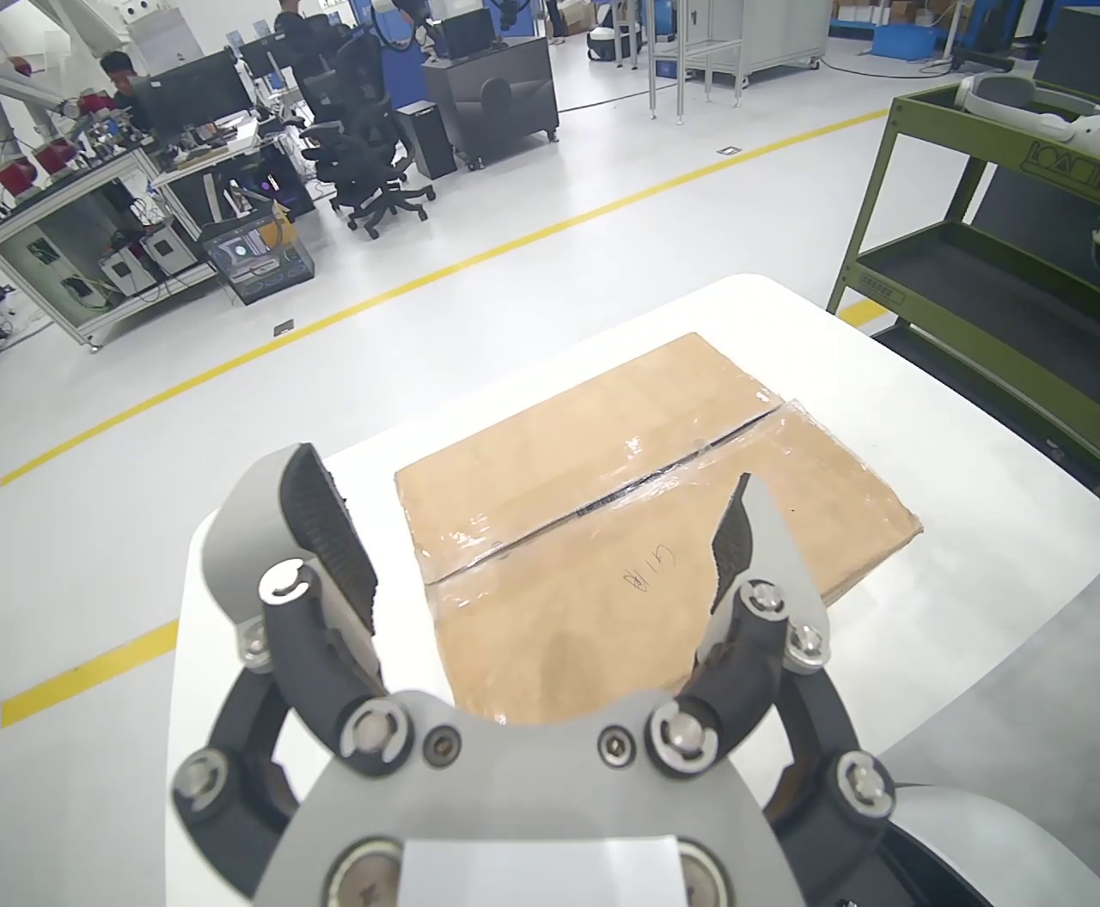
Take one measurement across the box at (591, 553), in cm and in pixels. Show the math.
Physical size ≈ 30.5 cm
Edge pixels: (436, 626), (834, 440)
Size in the image = √((834 - 436)² + (626 - 440)²) = 439 px
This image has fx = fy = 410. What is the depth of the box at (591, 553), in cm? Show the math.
Depth = focal length · physical size / size in the image = 410 · 30.5 / 439 = 28.5 cm
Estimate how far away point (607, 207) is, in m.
2.349
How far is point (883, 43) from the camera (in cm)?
313.0
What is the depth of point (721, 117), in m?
2.939
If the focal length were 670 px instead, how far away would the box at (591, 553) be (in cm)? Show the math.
Depth = focal length · physical size / size in the image = 670 · 30.5 / 439 = 46.5 cm
